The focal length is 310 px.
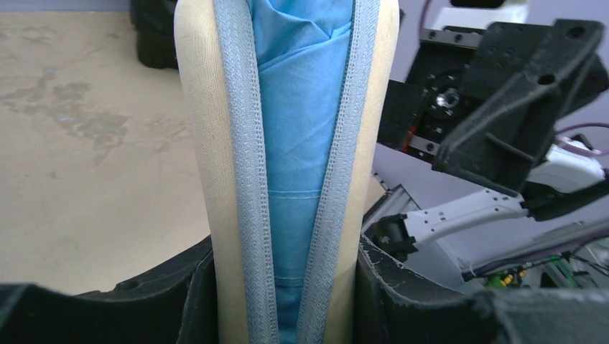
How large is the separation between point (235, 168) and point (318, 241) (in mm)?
33

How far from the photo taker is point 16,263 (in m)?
0.387

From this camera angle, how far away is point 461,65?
0.693 feet

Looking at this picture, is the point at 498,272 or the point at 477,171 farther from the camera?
the point at 498,272

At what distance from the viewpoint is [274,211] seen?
0.308ft

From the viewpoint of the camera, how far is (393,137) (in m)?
0.232

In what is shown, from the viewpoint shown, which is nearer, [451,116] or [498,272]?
[451,116]

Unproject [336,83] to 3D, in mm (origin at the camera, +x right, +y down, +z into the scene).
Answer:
(8, -25, 87)

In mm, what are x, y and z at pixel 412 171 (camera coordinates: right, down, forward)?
(294, -5, 874)

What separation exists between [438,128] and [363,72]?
5.88 inches

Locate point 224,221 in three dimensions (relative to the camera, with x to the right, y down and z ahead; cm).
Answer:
(-2.4, 1.4, 8.9)

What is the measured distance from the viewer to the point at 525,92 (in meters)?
0.159

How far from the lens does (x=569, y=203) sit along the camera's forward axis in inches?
17.77

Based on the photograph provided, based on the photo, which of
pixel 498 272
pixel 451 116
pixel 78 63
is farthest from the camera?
pixel 498 272

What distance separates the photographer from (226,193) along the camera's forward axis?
0.087m

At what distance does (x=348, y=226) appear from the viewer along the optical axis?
9.4 centimetres

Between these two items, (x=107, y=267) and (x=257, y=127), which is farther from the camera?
(x=107, y=267)

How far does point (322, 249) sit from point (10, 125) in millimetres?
587

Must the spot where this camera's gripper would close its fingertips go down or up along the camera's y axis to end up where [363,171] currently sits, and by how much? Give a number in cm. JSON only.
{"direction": "up", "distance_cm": 2.5}

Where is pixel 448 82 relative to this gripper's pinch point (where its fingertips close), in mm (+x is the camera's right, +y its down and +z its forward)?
(105, -87, 66)

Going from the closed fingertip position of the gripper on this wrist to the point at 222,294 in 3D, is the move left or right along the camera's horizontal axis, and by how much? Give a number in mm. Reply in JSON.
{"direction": "left", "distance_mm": 19}

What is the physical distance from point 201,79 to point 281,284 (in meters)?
0.066

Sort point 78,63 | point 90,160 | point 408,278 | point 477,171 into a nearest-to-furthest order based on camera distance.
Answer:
point 408,278 < point 477,171 < point 90,160 < point 78,63

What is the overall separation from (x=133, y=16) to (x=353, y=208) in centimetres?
65.6

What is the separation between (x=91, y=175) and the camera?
483 mm

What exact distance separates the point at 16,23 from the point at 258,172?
727 mm

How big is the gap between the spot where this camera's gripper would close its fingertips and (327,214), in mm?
59
